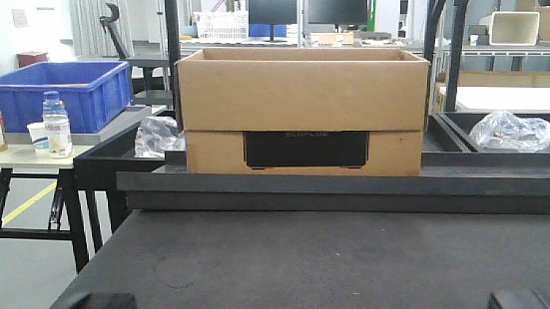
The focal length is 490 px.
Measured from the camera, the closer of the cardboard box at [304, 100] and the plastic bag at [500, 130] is the cardboard box.
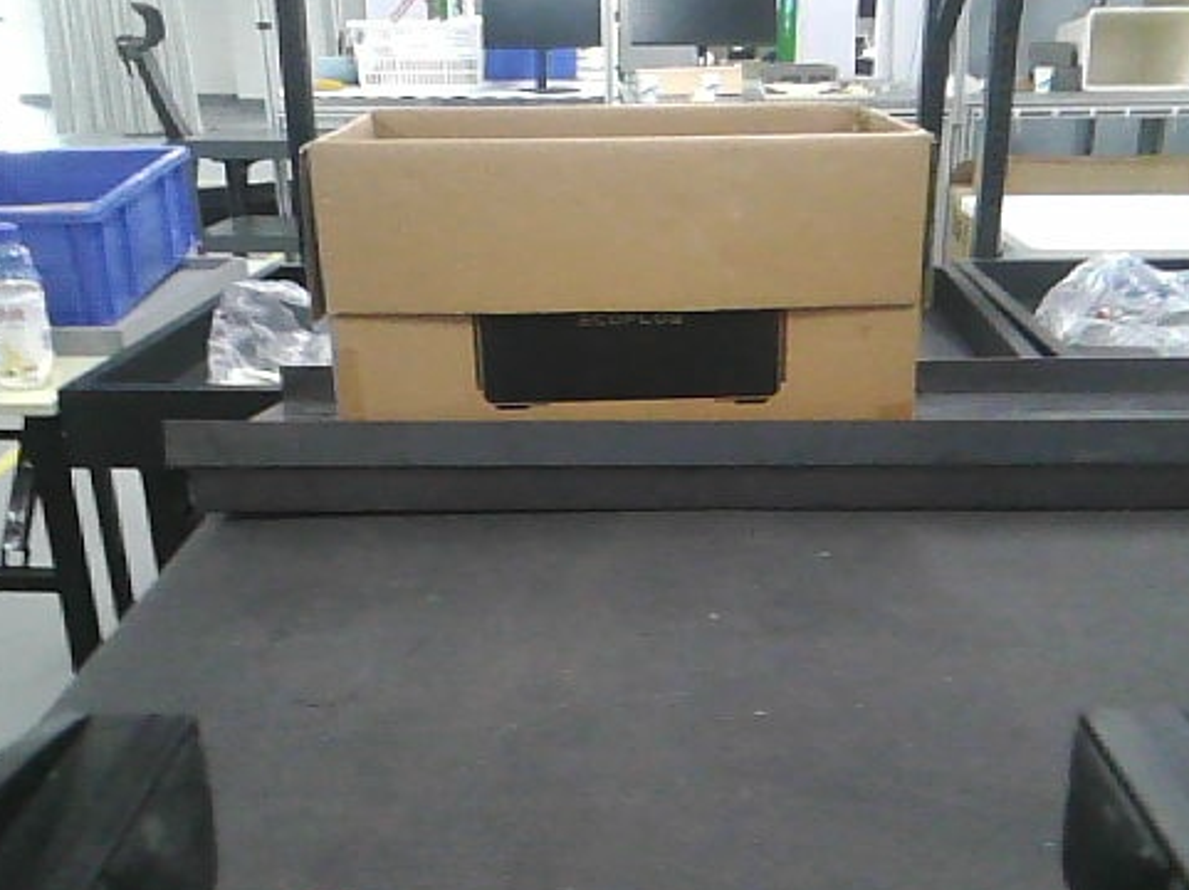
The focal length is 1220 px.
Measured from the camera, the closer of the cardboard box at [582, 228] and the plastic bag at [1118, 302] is the cardboard box.
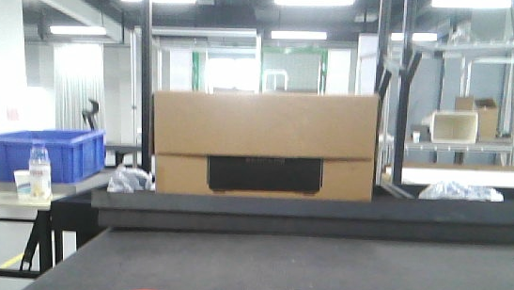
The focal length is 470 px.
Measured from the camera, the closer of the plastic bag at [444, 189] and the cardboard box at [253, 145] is the cardboard box.
